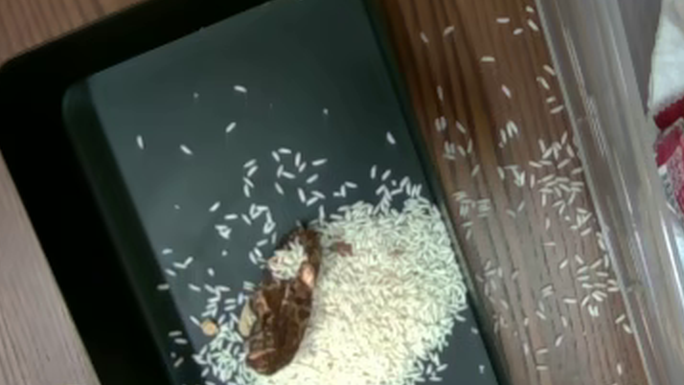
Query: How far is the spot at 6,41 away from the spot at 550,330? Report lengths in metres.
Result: 0.315
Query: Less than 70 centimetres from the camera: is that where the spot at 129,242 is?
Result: Yep.
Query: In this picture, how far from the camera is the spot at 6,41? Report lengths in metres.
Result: 0.338
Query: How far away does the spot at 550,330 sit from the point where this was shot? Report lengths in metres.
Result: 0.301
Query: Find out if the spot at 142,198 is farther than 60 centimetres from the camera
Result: Nope.
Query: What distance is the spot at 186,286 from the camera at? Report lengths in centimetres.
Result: 33.4
